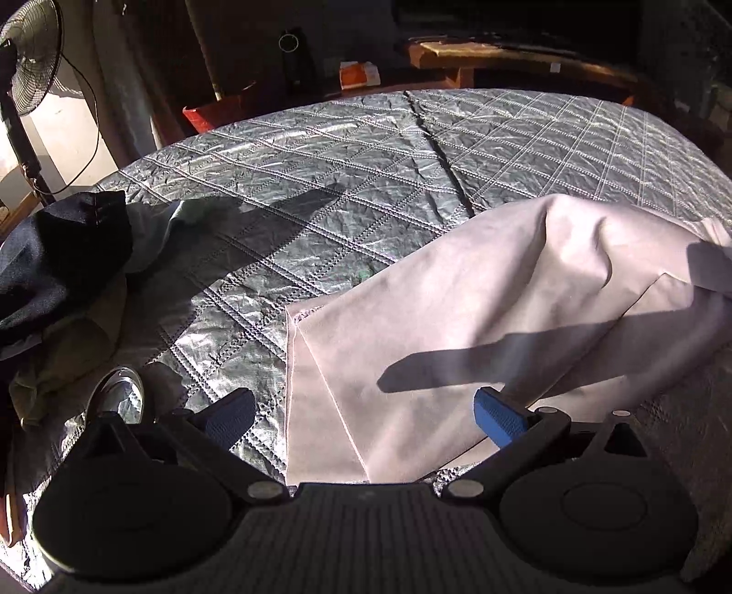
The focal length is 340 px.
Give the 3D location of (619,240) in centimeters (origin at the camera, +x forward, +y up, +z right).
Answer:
(18.8, 5.0, 18.0)

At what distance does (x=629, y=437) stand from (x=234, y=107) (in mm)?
1080

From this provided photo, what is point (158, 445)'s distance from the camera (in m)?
0.078

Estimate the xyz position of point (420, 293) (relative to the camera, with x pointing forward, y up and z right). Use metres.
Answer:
(0.211, 0.012, 0.035)

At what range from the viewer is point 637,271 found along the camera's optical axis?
20.4 cm

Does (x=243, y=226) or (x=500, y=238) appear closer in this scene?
(x=500, y=238)

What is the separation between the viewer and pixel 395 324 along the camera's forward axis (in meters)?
0.208

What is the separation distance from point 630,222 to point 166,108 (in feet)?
3.990

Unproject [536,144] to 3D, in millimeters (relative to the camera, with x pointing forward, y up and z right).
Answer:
(346, 207, 213)

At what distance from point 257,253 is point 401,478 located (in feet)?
0.683

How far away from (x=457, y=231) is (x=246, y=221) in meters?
0.197

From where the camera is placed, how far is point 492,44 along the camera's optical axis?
802 mm

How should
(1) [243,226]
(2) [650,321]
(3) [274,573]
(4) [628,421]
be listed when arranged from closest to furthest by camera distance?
1. (3) [274,573]
2. (4) [628,421]
3. (2) [650,321]
4. (1) [243,226]

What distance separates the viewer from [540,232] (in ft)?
0.652

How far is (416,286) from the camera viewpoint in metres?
0.213

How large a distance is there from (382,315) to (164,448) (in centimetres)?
15.4

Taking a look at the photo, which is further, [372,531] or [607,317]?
[607,317]

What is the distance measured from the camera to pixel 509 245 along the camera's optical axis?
197mm

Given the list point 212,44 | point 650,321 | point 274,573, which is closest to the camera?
point 274,573

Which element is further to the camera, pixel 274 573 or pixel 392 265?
pixel 392 265

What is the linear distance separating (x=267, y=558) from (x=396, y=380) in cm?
14.9

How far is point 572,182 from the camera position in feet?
0.959

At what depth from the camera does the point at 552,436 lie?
0.078 metres
